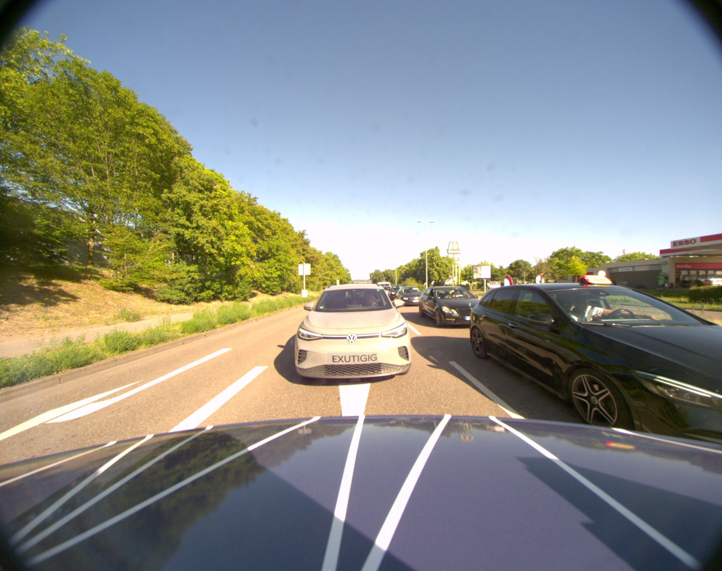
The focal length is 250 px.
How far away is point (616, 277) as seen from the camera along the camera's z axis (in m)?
41.9

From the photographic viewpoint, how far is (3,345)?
270 inches

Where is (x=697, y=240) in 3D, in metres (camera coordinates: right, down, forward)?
(34.86, -4.97, 26.39)

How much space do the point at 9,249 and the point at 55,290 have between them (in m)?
2.07

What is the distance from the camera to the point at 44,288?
34.8ft

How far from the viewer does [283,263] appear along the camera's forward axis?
29.2m

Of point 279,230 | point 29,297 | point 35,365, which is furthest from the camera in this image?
point 279,230

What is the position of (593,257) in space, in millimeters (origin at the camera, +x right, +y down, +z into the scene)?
(57944, -7614, 63516)

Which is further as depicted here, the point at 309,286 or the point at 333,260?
the point at 333,260

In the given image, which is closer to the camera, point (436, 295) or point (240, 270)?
point (436, 295)

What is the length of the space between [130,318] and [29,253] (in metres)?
4.30

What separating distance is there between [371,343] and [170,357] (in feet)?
20.1

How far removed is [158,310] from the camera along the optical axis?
510 inches

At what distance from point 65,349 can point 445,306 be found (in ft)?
34.7

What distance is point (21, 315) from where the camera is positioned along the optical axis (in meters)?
8.52

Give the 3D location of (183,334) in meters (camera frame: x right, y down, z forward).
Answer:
(-5.66, 1.47, 8.00)

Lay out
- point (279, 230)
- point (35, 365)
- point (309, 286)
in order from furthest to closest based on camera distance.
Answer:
point (309, 286) → point (279, 230) → point (35, 365)

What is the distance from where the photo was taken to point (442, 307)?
356 inches

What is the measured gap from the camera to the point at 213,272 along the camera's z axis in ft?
55.3

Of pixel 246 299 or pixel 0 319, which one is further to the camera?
pixel 246 299

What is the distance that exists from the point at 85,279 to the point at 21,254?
3215mm

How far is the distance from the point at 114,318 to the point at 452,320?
43.6 feet

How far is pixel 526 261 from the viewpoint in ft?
206
